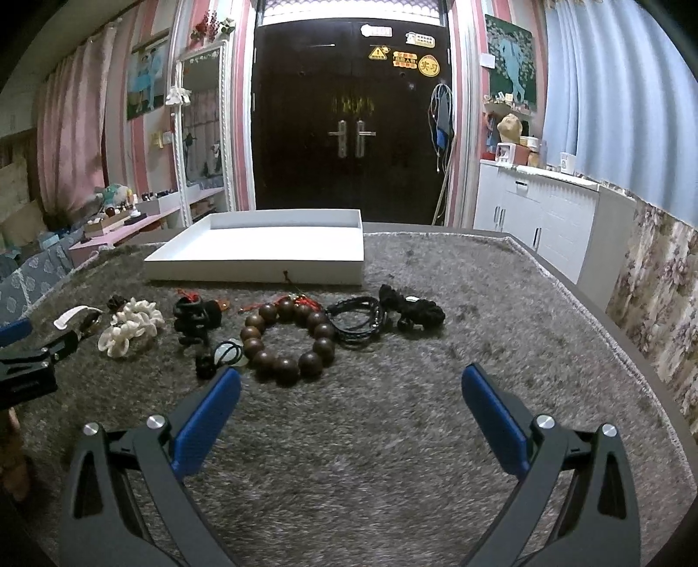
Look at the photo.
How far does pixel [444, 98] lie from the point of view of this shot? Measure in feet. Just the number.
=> 4.9
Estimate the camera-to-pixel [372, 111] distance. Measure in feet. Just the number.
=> 5.2
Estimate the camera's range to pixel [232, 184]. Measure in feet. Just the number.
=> 5.1
